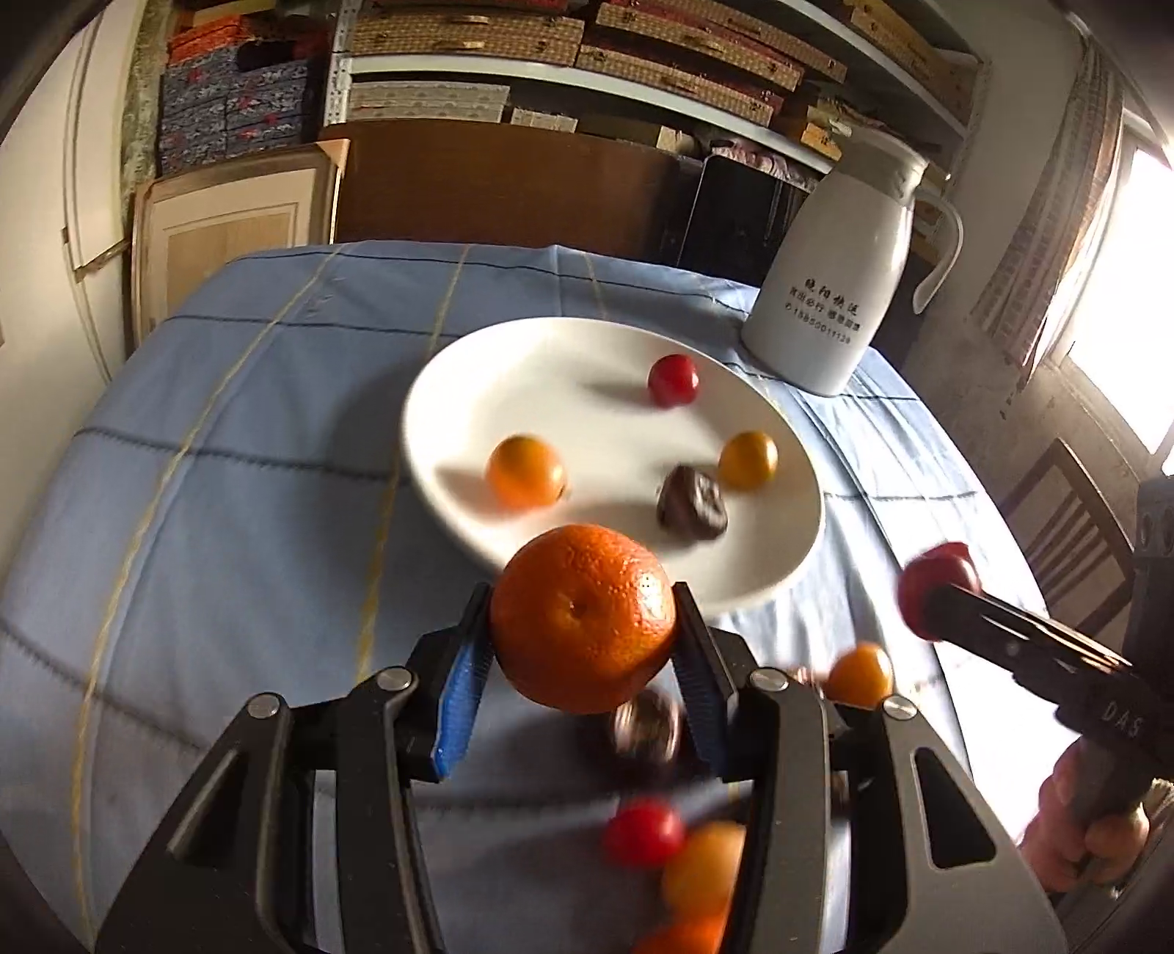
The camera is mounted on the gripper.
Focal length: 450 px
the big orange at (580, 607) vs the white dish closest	the big orange
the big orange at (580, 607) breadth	4.1 cm
